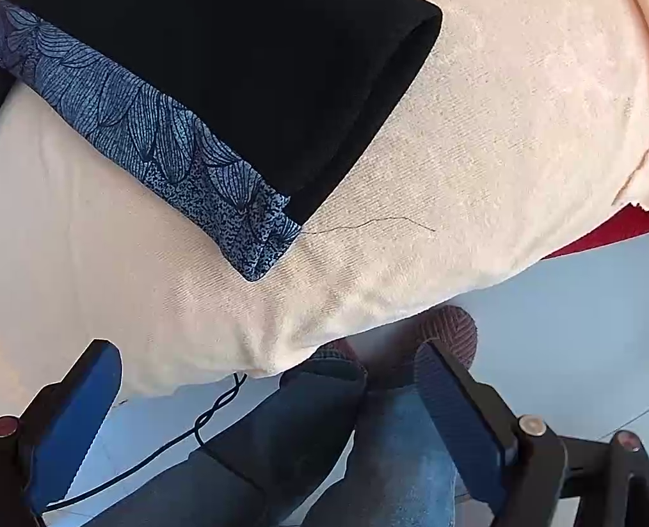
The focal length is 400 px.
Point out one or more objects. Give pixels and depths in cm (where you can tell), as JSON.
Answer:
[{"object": "pants", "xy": [225, 38], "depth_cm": 15.2}, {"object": "cable", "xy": [202, 421]}]

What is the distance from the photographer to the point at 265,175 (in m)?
0.156

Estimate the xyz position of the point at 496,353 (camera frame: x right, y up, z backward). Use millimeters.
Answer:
(308, -161, -643)

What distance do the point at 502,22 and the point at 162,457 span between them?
3.534ft

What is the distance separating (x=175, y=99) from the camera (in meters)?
0.169

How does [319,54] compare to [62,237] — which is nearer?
[319,54]

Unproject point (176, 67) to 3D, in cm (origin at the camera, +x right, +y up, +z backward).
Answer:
(-6.9, 9.5, -16.3)

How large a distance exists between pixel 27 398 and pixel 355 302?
15.11 inches

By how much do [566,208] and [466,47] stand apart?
10.1cm

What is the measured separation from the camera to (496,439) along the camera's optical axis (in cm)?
7.4

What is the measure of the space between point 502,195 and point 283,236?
10.7cm

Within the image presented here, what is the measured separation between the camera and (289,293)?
21.3 cm

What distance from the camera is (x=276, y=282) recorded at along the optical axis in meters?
0.208

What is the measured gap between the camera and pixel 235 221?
16.8cm

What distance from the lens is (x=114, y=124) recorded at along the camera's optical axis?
180 millimetres

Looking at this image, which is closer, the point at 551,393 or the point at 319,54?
the point at 319,54

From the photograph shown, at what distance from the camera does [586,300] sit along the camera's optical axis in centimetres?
58.7

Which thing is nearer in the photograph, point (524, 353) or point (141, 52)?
point (141, 52)
